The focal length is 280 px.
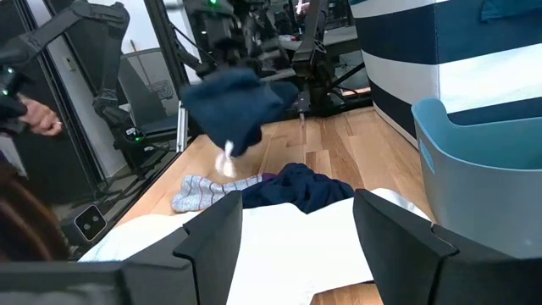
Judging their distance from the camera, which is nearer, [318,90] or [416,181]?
[416,181]

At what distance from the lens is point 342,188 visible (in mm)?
338

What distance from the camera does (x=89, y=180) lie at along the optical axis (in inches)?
99.48

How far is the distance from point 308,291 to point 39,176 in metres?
3.125

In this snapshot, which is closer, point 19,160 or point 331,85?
point 331,85

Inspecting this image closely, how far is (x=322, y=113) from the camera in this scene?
725 mm

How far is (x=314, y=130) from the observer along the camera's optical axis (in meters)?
0.651

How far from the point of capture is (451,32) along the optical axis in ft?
0.977

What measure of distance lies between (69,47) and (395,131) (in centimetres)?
272.0

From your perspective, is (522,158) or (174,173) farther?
(174,173)

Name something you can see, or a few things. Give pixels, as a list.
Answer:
- dark blue garment [233,107]
- white tag [225,158]

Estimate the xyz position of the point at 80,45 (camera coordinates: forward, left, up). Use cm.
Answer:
(228.4, 164.0, 91.3)

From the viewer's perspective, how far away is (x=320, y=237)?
0.266 metres

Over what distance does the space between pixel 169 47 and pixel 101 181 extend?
100.09 inches

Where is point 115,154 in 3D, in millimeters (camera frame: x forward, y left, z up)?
(2872, 1677, -9)

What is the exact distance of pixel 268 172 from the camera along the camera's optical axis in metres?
0.502

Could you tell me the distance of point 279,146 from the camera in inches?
23.59

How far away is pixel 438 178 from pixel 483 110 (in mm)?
167
